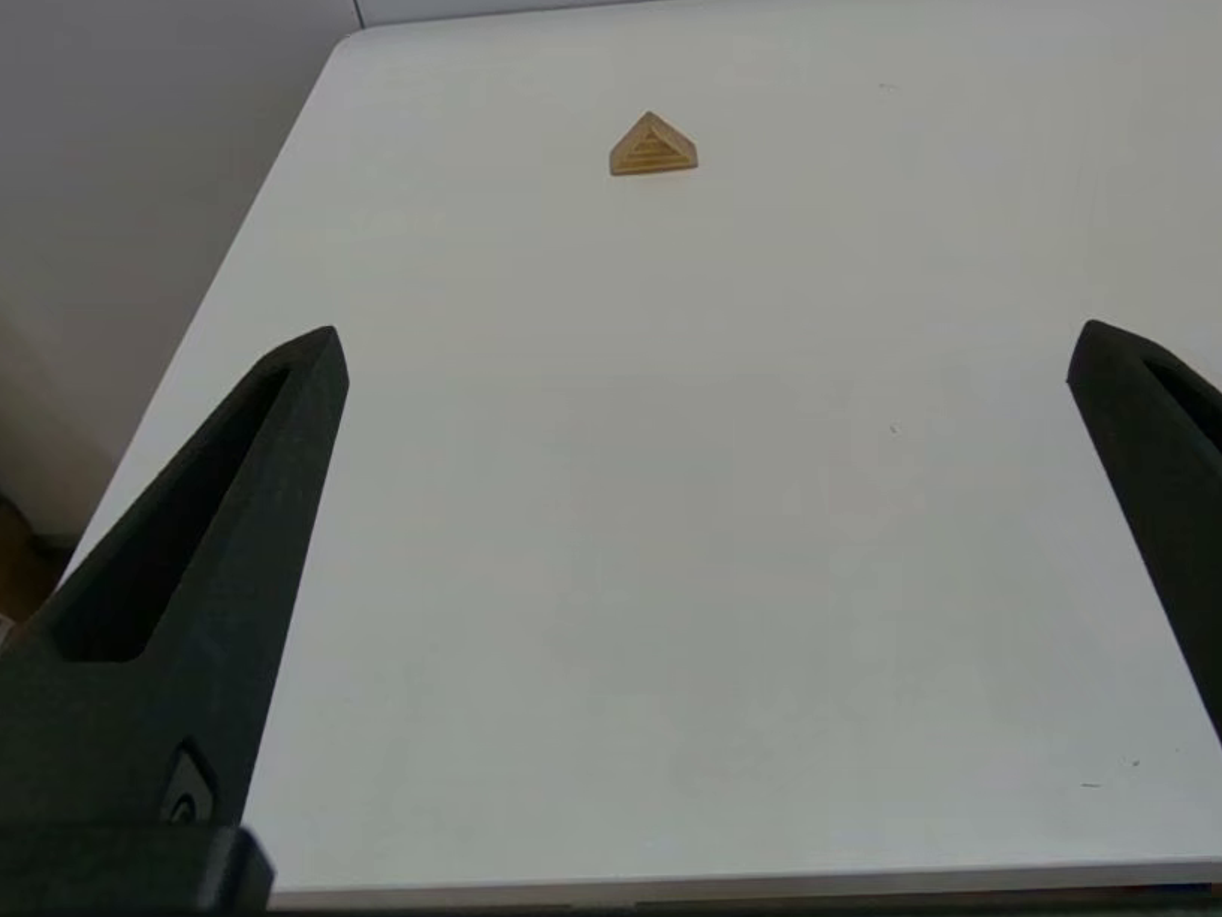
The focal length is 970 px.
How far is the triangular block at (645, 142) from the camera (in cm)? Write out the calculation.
Real span ≈ 3.9 cm
Opposite edges: (615, 145), (687, 138)
Span in the image = √((687 − 615)² + (145 − 138)²) = 72 px
Distance from the camera = focal length × real span / span in the image = 970 × 3.9 / 72 = 52.5 cm
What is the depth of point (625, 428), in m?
0.395
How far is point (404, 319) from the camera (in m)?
0.458
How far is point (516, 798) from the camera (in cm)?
29.1
